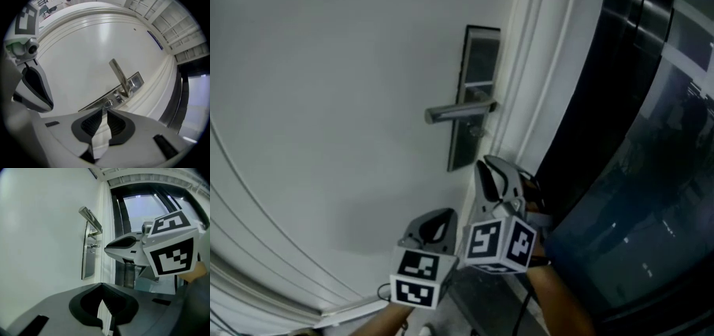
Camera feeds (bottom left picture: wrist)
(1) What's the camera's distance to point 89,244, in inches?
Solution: About 9.1in.
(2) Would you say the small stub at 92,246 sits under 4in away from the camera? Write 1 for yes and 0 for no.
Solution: 0
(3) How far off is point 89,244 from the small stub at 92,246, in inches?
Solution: Straight line: 0.9in.
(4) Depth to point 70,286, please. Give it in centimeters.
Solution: It's roughly 14.3cm from the lens.
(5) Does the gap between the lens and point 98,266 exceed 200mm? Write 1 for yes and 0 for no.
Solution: 1
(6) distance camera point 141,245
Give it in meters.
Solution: Its depth is about 0.104m.
